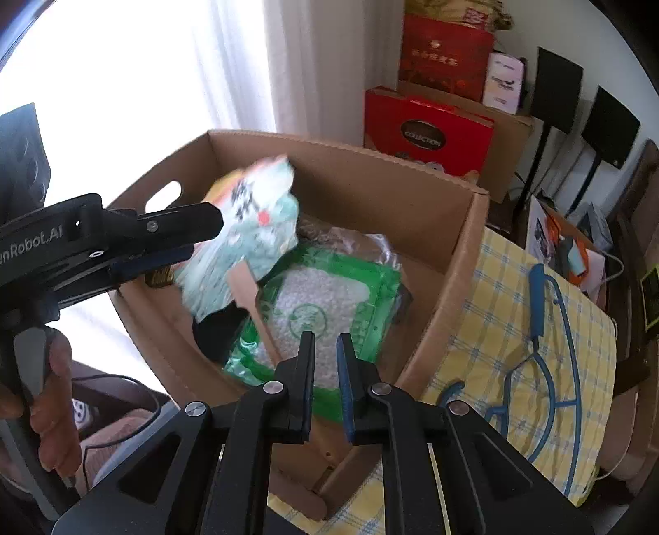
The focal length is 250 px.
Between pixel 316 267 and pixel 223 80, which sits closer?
pixel 316 267

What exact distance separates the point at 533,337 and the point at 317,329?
0.757 ft

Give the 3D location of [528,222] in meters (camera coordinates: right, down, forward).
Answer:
(0.504, -0.125, 0.462)

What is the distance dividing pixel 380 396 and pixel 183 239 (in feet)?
0.346

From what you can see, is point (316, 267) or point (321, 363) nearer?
point (321, 363)

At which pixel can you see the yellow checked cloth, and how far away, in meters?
(494, 288), 0.242 meters

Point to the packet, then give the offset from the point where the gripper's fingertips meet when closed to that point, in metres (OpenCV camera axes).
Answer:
[325,305], offset (0.001, -0.010, 0.079)

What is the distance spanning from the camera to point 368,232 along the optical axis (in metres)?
0.283

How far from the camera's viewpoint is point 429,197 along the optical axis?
0.663 feet

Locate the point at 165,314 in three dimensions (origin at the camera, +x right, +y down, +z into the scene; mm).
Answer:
(-184, 48, 253)

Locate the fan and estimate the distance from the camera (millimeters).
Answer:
(251, 247), 231 millimeters

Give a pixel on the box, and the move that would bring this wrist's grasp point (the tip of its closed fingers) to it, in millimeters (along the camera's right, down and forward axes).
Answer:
(371,194), offset (47, -115, 112)

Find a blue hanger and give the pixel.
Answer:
[540, 329]

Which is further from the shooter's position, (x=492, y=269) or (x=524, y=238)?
(x=524, y=238)

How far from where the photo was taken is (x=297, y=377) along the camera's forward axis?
8.7 centimetres

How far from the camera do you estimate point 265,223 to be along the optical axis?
0.231 m

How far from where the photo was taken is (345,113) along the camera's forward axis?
445 millimetres

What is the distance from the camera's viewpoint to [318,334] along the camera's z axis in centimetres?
19.9

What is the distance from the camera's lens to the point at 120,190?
317 mm

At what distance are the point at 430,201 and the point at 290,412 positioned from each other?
20.2cm

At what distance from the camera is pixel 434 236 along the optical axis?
0.228 m

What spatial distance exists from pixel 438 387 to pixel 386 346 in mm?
62
